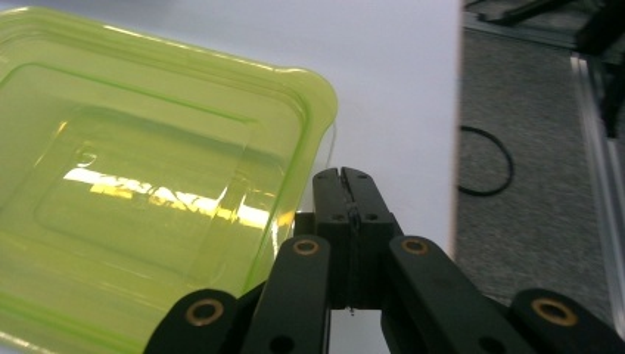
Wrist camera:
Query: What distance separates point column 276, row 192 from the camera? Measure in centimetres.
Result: 17 centimetres
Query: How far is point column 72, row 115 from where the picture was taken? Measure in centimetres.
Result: 18 centimetres
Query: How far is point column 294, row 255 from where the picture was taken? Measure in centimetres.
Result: 7 centimetres
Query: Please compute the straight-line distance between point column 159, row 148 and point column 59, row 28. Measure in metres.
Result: 0.11 metres
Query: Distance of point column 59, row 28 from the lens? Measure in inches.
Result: 8 inches
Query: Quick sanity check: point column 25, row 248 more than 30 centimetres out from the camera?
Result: No
